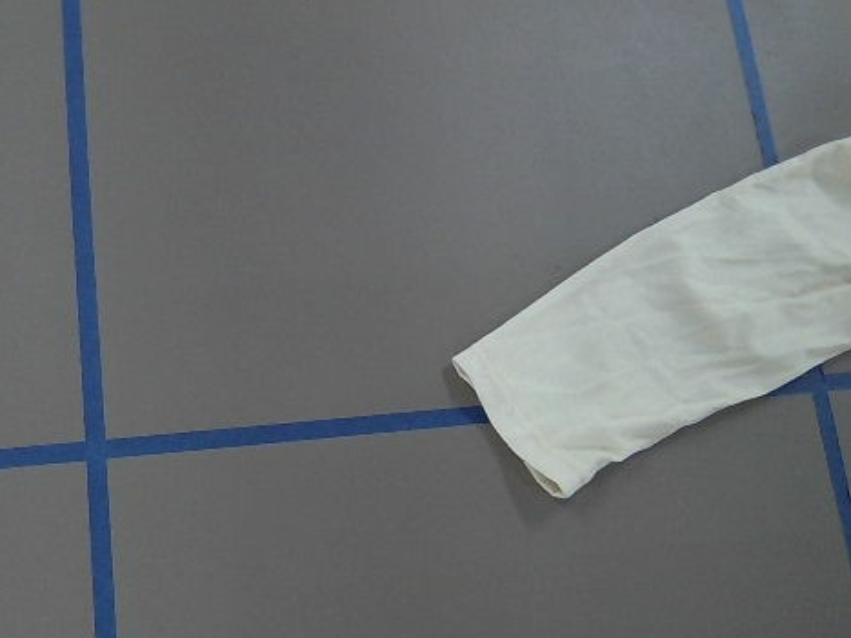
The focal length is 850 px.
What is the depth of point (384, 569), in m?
0.429
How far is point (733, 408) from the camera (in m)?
0.470
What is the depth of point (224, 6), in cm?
47.9
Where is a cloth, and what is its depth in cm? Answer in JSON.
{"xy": [793, 266], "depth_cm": 48.8}
